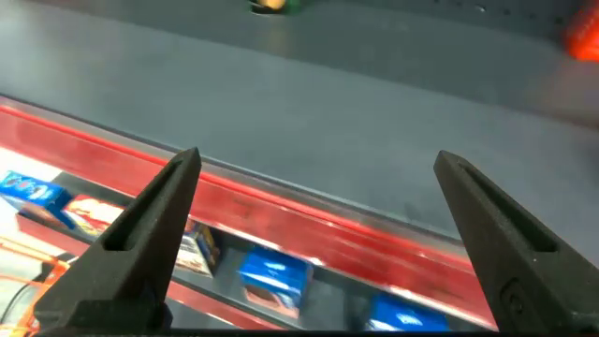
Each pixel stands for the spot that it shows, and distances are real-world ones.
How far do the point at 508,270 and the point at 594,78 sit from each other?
29.3cm

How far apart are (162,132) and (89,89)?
8.3cm

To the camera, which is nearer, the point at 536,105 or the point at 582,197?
the point at 582,197

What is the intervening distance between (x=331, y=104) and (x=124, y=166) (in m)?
0.156

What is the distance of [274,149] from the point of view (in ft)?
0.670

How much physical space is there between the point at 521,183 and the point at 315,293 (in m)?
0.380

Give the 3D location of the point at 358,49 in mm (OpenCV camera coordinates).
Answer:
(56, -110, 283)

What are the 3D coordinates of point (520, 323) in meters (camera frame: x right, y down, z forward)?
(0.056, 0.039, 0.076)

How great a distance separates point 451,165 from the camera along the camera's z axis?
4.36 inches

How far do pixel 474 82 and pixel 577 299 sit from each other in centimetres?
23.2

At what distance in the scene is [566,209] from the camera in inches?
7.07

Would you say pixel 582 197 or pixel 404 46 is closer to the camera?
pixel 582 197

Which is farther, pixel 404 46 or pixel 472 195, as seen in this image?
pixel 404 46

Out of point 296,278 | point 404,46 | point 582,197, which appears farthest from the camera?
point 296,278

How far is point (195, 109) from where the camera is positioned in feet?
0.740

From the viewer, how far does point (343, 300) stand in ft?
1.611

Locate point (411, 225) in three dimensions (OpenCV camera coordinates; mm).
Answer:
(63, 32, 170)

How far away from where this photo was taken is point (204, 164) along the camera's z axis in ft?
0.657

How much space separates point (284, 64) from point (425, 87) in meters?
0.119

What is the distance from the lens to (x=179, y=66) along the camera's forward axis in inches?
10.15

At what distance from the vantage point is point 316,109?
229mm

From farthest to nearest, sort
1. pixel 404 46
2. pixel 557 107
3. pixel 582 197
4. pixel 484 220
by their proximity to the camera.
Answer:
pixel 404 46 → pixel 557 107 → pixel 582 197 → pixel 484 220

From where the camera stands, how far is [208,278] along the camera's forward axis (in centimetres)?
50.0
